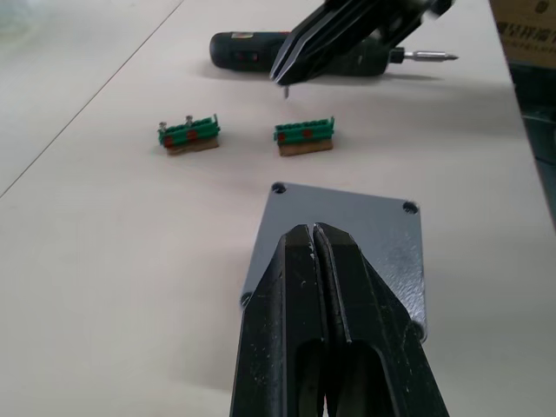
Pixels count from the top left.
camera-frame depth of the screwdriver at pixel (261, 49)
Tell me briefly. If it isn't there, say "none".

The screwdriver at pixel (261, 49) sits about 316 mm away.

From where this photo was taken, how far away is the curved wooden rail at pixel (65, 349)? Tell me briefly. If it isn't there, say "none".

none

